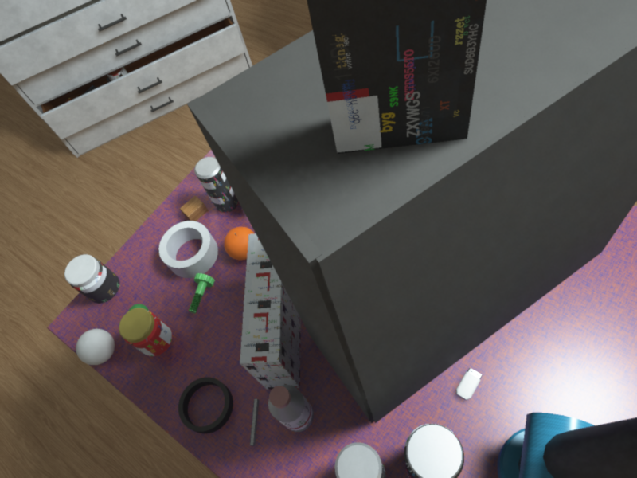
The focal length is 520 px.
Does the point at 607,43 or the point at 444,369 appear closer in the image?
the point at 607,43

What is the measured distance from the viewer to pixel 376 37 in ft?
0.960

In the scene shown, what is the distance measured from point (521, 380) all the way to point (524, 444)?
0.182 meters

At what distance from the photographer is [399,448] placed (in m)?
0.838

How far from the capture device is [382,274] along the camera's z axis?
420 millimetres

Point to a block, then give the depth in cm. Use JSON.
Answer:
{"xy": [193, 209], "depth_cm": 109.9}

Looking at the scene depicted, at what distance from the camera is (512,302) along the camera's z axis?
2.628ft

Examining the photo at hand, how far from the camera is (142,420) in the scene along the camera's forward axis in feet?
5.685

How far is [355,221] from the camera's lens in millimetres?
352

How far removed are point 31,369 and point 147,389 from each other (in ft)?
3.953

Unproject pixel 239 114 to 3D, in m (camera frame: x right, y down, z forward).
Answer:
(-0.064, -0.101, 0.418)

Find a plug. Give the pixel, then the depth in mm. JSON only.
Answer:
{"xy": [468, 384], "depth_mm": 859}

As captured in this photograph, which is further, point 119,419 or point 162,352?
point 119,419

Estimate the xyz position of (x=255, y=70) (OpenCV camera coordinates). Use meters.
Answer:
(-0.053, -0.143, 0.440)

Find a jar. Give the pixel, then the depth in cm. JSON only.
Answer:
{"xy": [433, 452], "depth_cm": 69.1}

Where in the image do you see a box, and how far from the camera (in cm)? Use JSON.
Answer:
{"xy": [268, 323], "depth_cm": 80.0}

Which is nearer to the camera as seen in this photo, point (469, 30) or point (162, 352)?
point (469, 30)

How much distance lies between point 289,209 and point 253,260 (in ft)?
1.653

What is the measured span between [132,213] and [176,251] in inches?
46.81

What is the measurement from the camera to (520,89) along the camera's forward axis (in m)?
0.385

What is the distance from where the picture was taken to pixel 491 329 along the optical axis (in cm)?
86.2
